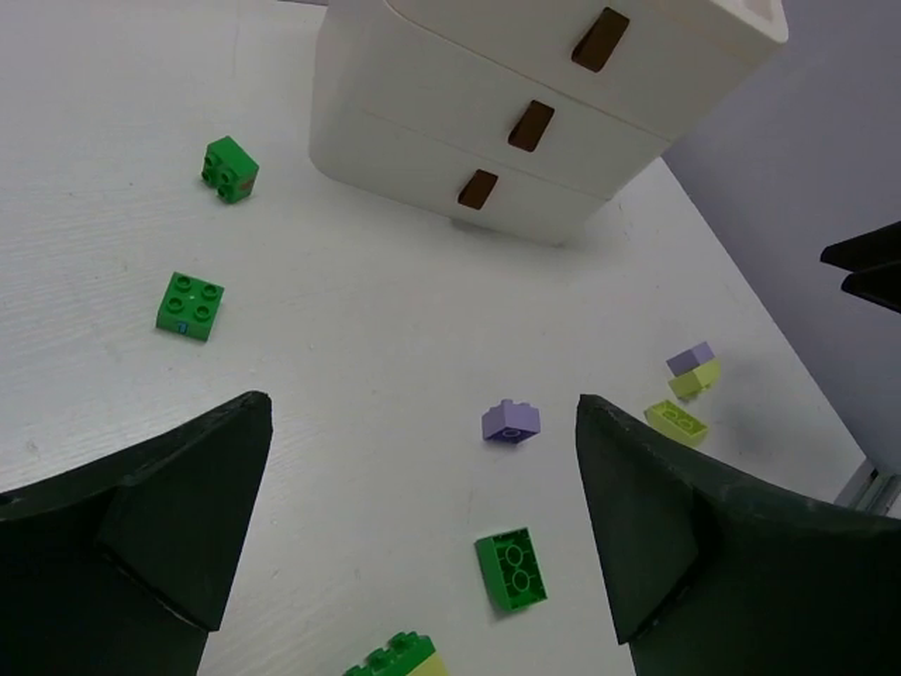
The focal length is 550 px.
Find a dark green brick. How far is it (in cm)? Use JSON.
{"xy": [189, 306], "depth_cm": 33.7}
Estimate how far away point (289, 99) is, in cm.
47.8
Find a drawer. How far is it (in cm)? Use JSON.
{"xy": [358, 148], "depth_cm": 43.6}
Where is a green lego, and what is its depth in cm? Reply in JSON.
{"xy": [230, 172], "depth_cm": 38.3}
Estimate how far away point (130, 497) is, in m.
0.09
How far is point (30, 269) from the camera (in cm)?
32.0
